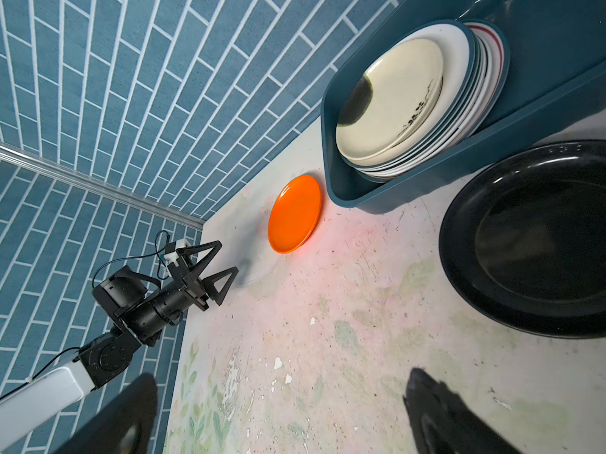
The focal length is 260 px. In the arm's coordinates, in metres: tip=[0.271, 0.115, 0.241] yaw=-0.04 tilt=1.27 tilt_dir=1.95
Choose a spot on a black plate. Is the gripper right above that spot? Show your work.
Black plate: at (537, 230)
Spot straight below the gripper: (491, 402)
Gap right in the image: about 0.083 m
Gap up in the image: about 0.114 m
Image right, in the arm's axes = (cos(yaw), sin(yaw)) = (cos(-0.04), sin(-0.04)) = (0.999, -0.040)
Image up, in the arm's axes = (-sin(yaw), cos(yaw)) = (0.040, 0.999)
Move = gap right * image right + gap up * image up = 0.083 * (0.999, -0.040) + 0.114 * (0.040, 0.999) = (0.087, 0.111) m
Target = tip + move = (0.271, 0.115) + (0.087, 0.111) = (0.358, 0.226) m
Distance to move = sqrt(0.087^2 + 0.111^2) = 0.141 m
Lined up (within 0.02 m)? 0.141 >= 0.02, so no
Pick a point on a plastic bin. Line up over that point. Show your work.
Plastic bin: at (572, 38)
Spot straight below the gripper: (491, 402)
Gap right in the image: about 0.178 m
Gap up in the image: about 0.269 m
Image right, in the arm's axes = (cos(yaw), sin(yaw)) = (cos(-0.04), sin(-0.04)) = (0.999, -0.040)
Image up, in the arm's axes = (-sin(yaw), cos(yaw)) = (0.040, 0.999)
Move = gap right * image right + gap up * image up = 0.178 * (0.999, -0.040) + 0.269 * (0.040, 0.999) = (0.189, 0.262) m
Target = tip + move = (0.271, 0.115) + (0.189, 0.262) = (0.460, 0.377) m
Distance to move = sqrt(0.189^2 + 0.262^2) = 0.323 m
Lined up to begin with (within 0.02 m)? 0.323 >= 0.02, so no
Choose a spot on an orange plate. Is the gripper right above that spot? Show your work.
Orange plate: at (297, 207)
Spot straight below the gripper: (491, 402)
Gap right in the image: about -0.196 m
Gap up in the image: about 0.318 m
Image right, in the arm's axes = (cos(yaw), sin(yaw)) = (cos(-0.04), sin(-0.04)) = (0.999, -0.040)
Image up, in the arm's axes = (-sin(yaw), cos(yaw)) = (0.040, 0.999)
Move = gap right * image right + gap up * image up = -0.196 * (0.999, -0.040) + 0.318 * (0.040, 0.999) = (-0.183, 0.326) m
Target = tip + move = (0.271, 0.115) + (-0.183, 0.326) = (0.088, 0.441) m
Distance to move = sqrt((-0.183)^2 + 0.326^2) = 0.374 m
Lined up (within 0.02 m)? 0.374 >= 0.02, so no
